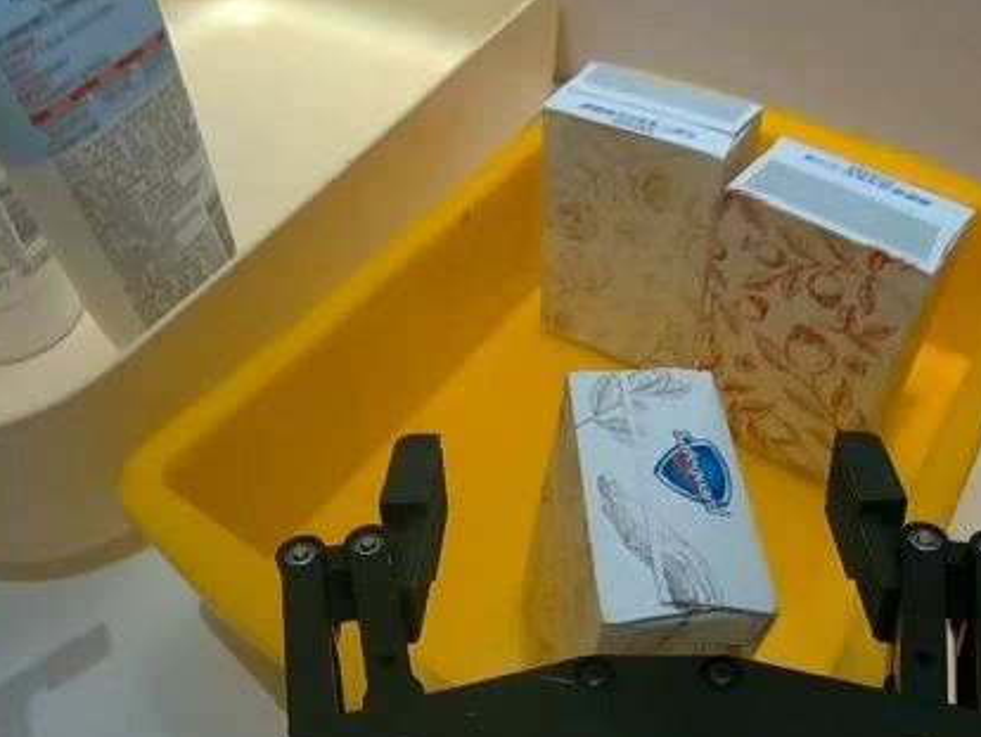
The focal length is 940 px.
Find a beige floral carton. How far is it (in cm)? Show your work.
Position in the image: (828, 259)
Edges: (709, 265), (914, 351)
Size in pixels = √((914 - 709)² + (351 - 265)²) = 222 px
Physical size ≈ 6.3 cm
Depth = focal length × physical size / size in pixels = 940 × 6.3 / 222 = 26.7 cm
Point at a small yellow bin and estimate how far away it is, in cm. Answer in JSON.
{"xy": [427, 342], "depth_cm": 31.6}
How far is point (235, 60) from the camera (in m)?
0.51
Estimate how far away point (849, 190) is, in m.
0.26
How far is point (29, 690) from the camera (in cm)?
26.2
